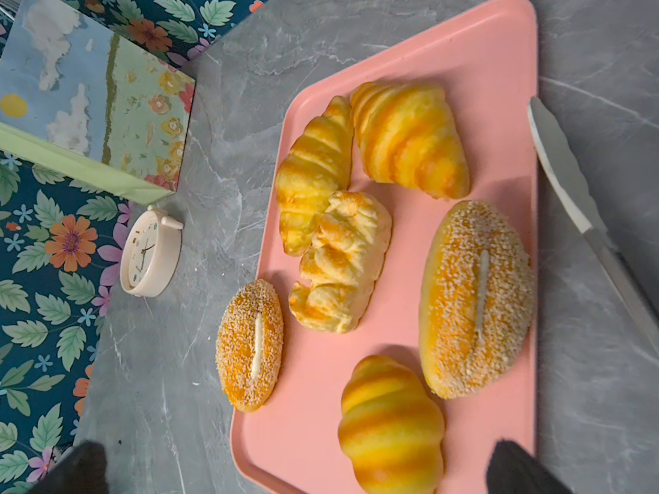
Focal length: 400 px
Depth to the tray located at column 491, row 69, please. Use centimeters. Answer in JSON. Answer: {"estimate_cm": 31.9}
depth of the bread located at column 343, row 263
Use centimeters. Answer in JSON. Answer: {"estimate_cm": 31.6}
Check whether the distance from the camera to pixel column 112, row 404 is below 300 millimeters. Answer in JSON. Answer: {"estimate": false}
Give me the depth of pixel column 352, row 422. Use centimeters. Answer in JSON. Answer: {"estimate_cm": 26.5}
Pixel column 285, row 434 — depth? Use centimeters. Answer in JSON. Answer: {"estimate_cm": 36.3}
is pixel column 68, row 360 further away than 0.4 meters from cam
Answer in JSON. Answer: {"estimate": true}
